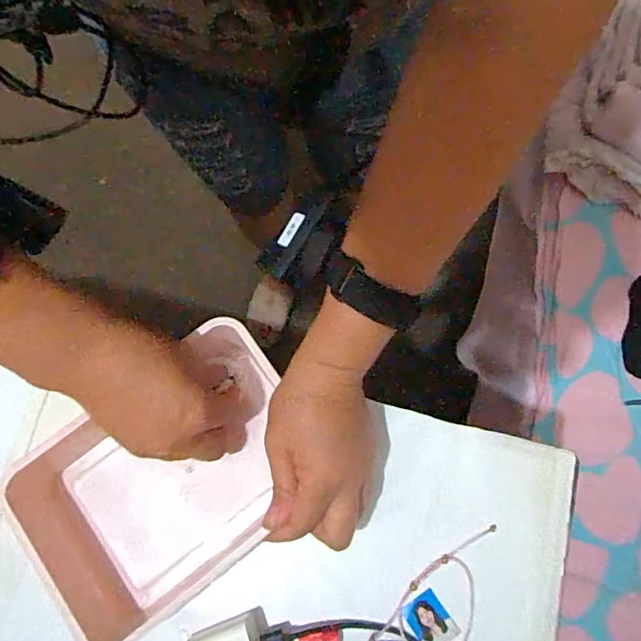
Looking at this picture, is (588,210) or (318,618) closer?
(318,618)

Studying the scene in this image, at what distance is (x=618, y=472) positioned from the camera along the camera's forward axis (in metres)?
0.661

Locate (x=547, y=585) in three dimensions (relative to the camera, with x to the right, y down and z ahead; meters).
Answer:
(0.167, 0.195, 0.370)

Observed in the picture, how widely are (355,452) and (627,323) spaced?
22.66 inches

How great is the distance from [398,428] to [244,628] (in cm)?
17.5

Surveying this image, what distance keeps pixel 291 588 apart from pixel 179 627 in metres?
0.084

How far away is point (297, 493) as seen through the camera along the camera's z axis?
1.064ft

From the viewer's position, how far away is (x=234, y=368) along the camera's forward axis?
1.349ft

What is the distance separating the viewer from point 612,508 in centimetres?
64.6

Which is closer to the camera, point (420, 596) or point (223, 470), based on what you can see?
point (420, 596)

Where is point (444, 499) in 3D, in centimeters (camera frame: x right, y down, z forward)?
(9.6, 13.7, 38.9)

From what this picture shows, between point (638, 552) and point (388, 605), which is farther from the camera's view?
point (638, 552)

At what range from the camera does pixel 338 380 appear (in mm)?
328

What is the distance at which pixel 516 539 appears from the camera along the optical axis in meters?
0.379

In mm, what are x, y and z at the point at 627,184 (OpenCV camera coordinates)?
(435, -193, 698)

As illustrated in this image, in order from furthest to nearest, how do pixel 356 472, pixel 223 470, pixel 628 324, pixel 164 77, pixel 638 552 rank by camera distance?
pixel 628 324 → pixel 638 552 → pixel 223 470 → pixel 356 472 → pixel 164 77

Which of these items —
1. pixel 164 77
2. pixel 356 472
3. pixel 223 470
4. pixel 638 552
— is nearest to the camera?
pixel 164 77

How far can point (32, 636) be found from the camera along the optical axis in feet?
1.267

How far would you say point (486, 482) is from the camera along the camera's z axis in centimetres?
39.4

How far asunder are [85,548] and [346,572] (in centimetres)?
20.0

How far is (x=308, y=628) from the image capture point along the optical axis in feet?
1.219

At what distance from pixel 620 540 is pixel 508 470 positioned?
36.8 cm
